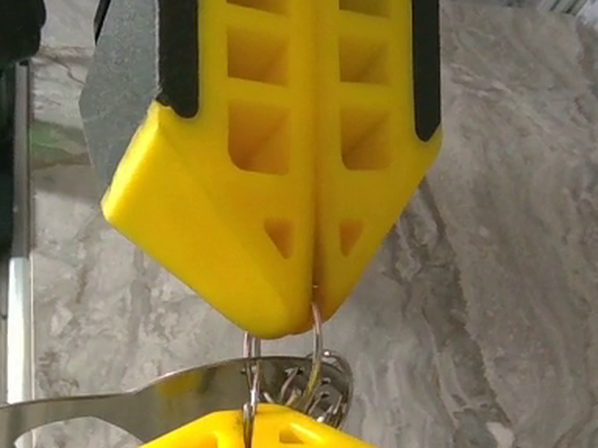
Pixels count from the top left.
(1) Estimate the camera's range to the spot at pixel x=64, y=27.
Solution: 20.8 inches
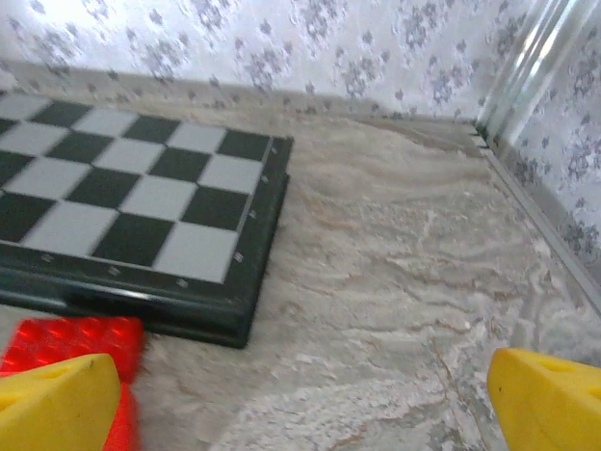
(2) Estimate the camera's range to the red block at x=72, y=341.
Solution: 7.9 inches
